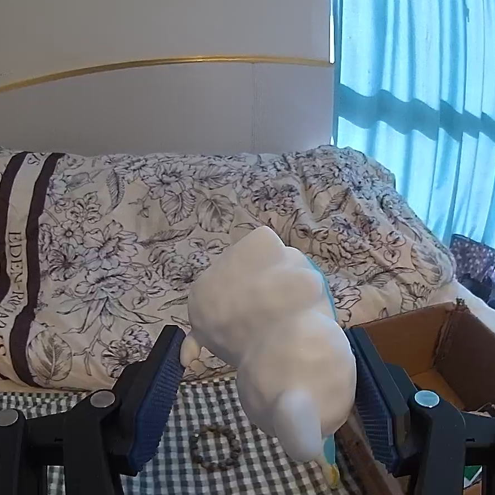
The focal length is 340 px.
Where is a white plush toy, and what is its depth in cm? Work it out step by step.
Location: (262, 312)
Edge pixels: (238, 391), (327, 287)
Size in pixels = √((327 - 238)² + (391 - 287)²) = 137 px
Actual size ≈ 3.9 cm
Depth = focal length · actual size / size in pixels = 340 · 3.9 / 137 = 9.7 cm
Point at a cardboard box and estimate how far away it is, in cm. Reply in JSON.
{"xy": [444, 347], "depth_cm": 49.5}
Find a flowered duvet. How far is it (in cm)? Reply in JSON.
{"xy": [46, 269], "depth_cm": 65.9}
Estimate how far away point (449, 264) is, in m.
0.695
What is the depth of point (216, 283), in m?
0.099
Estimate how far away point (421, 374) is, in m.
0.518
